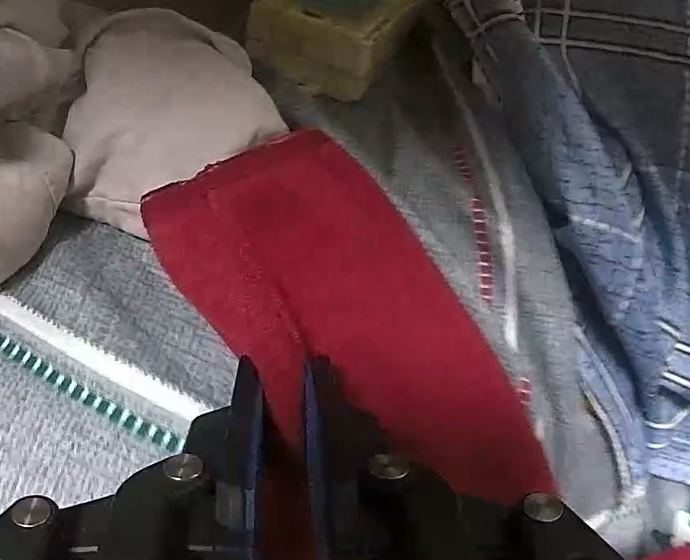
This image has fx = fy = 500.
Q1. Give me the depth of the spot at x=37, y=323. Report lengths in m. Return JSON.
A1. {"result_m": 0.126}

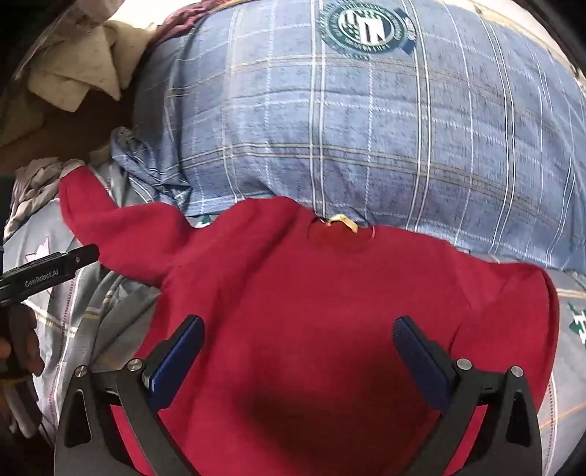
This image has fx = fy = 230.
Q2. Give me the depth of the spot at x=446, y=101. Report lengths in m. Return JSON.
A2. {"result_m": 0.221}

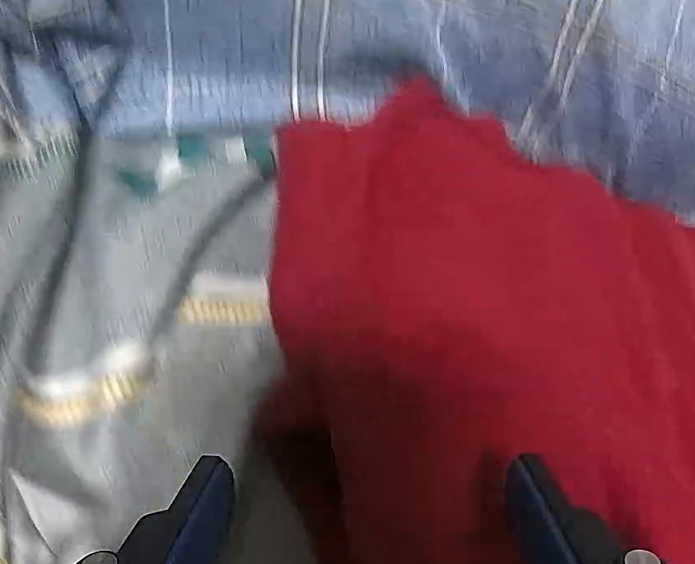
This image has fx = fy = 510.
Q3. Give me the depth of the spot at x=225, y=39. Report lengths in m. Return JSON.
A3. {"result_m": 0.254}

